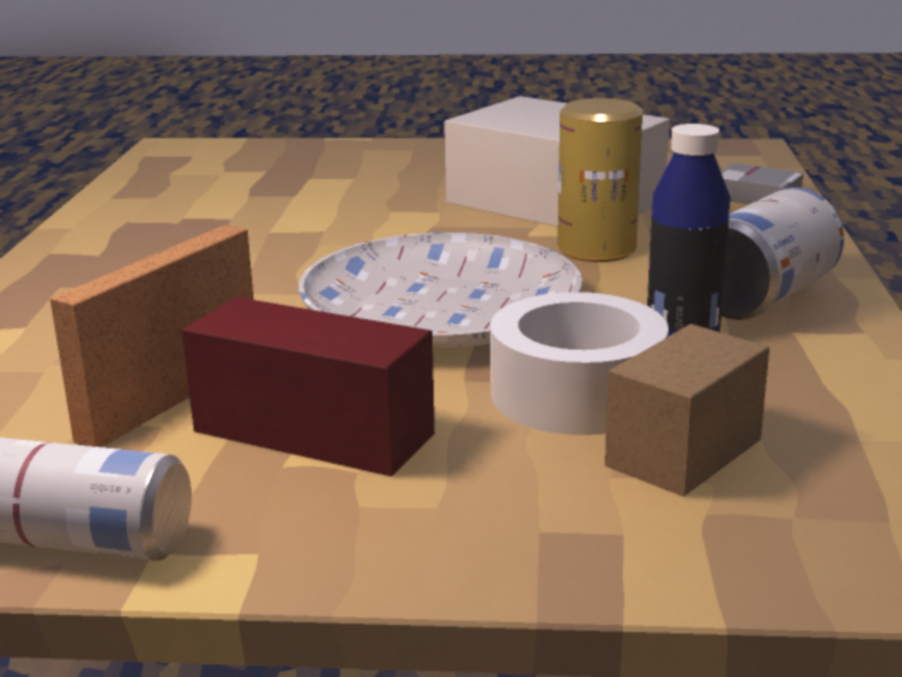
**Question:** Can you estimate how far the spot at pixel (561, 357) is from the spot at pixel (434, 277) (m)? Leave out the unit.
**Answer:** 0.266

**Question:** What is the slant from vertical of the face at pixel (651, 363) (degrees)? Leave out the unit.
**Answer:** 90

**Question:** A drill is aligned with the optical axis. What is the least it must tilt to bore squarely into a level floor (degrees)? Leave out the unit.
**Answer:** 66

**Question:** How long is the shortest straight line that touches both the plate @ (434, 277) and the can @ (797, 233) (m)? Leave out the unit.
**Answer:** 0.078

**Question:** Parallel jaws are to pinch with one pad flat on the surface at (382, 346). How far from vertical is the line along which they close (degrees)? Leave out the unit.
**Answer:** 0

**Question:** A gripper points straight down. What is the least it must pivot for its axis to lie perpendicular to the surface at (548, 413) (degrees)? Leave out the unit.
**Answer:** 90

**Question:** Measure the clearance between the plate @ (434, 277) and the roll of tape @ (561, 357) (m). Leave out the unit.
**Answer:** 0.005

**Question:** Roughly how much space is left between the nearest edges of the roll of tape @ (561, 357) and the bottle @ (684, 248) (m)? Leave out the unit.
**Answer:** 0.041

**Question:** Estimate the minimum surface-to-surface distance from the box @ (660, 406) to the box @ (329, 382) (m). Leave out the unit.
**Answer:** 0.106

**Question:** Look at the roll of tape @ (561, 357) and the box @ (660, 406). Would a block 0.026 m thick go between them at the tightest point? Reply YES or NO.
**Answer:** NO

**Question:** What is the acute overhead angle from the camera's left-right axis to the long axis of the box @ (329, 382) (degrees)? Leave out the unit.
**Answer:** 25

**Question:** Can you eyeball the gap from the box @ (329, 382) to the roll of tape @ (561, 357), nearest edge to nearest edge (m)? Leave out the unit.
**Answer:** 0.049

